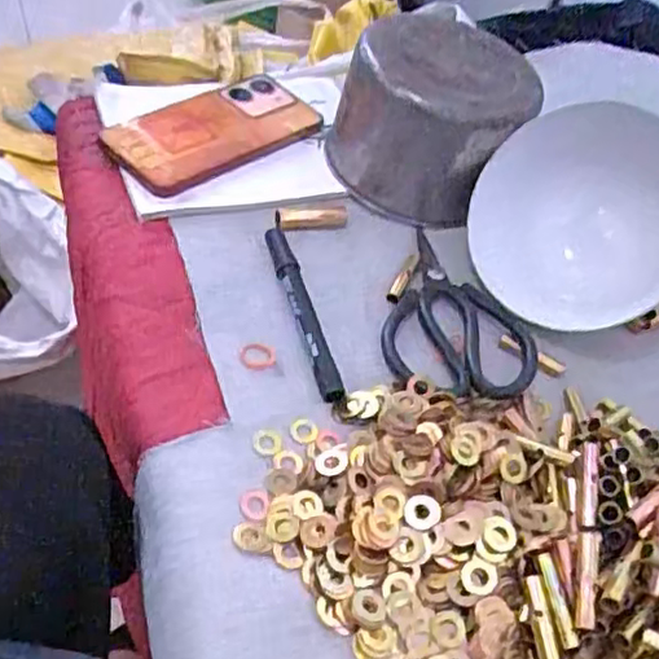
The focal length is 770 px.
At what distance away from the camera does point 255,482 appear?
0.396 metres

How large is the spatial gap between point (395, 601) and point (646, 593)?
121mm

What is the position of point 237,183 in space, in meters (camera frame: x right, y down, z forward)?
(-0.064, -0.101, 0.533)

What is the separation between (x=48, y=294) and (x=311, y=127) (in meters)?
0.349

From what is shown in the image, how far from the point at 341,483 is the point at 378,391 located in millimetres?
73

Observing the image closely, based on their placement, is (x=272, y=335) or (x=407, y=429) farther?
(x=272, y=335)

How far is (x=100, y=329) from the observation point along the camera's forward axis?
45.6 cm

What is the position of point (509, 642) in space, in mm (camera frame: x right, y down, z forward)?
(82, 143, 347)

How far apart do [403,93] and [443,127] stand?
34 mm

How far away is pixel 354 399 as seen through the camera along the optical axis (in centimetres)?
43.3

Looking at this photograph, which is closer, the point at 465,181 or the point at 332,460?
the point at 332,460

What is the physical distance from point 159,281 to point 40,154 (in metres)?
0.508

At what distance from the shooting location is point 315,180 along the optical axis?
546mm

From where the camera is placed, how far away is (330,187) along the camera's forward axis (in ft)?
1.796

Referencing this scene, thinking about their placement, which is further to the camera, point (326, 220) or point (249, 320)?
point (326, 220)

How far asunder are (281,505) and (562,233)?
0.268 m

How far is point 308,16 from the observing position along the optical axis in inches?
46.21

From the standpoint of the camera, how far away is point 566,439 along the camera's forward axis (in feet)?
1.444

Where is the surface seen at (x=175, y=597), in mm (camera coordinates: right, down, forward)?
(-74, 128, 362)

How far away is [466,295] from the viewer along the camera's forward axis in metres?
0.497

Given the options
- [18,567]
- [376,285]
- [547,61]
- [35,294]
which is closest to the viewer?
[18,567]

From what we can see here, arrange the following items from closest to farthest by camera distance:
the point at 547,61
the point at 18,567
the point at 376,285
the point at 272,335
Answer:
the point at 18,567
the point at 272,335
the point at 376,285
the point at 547,61

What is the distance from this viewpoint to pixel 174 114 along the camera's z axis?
0.543 m
